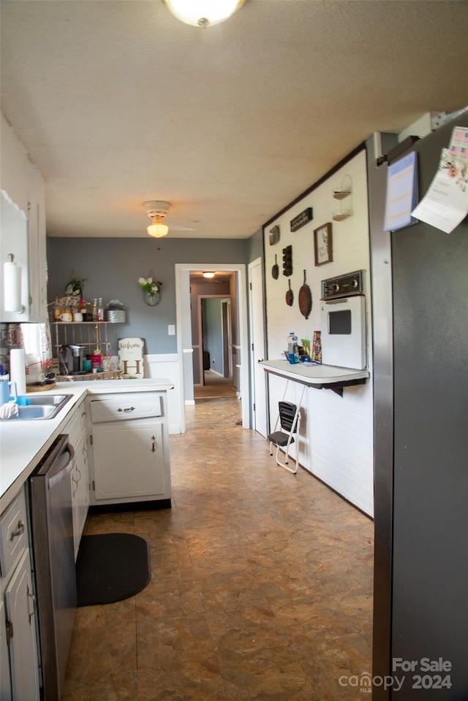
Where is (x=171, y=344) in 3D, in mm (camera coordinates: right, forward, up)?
(-770, 5430, 77)

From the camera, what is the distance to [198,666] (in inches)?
66.3

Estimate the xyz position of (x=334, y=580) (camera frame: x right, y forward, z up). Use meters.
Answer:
(0.50, 2.21, -1.16)

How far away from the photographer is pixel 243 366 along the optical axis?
557 cm

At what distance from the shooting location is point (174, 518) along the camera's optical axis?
9.78 feet

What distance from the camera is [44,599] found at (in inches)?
56.2

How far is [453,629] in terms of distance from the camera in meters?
0.92

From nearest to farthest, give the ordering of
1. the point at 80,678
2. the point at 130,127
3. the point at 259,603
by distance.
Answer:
the point at 80,678 < the point at 259,603 < the point at 130,127

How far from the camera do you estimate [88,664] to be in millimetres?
1707

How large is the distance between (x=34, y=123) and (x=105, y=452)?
203 cm

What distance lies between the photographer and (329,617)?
76.4 inches

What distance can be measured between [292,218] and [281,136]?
4.58 ft

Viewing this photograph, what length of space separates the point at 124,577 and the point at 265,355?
302cm

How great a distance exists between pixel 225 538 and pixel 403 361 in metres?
2.02

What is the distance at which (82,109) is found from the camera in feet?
7.29

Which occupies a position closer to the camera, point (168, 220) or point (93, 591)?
point (93, 591)

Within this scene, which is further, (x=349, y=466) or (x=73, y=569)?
(x=349, y=466)

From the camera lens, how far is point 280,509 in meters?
3.08

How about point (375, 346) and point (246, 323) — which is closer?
point (375, 346)

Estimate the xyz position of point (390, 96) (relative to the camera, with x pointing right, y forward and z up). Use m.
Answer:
(0.77, 2.18, 1.26)

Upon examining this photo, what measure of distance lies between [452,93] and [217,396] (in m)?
6.38

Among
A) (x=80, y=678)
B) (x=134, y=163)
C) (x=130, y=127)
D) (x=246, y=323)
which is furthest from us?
(x=246, y=323)

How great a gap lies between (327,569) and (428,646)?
4.63 feet
